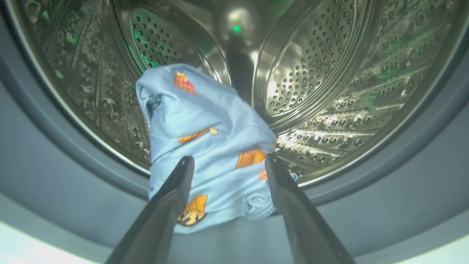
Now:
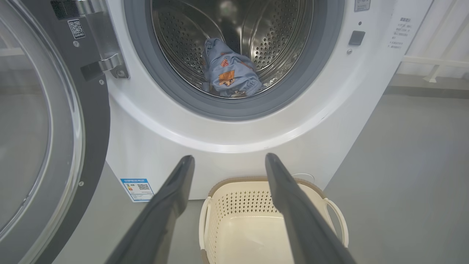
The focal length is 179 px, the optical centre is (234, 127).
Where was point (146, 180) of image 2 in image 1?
out of view
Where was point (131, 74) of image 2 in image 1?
out of view
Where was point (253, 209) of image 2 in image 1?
out of view
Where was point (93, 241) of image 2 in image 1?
out of view
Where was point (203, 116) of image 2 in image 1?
out of view
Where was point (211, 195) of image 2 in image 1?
out of view
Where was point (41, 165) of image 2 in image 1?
out of view
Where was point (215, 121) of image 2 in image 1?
out of view
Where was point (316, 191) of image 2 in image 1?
out of view
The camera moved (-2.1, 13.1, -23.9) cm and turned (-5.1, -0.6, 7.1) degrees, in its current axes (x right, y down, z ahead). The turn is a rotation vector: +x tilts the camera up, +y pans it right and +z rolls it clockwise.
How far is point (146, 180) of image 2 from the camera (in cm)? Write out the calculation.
Same point in image 1: out of view, so can't triangulate
Depth by eye ≈ 42.9 cm
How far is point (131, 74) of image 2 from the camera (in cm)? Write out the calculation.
Same point in image 1: out of view, so can't triangulate
Depth by eye ≈ 28.6 cm
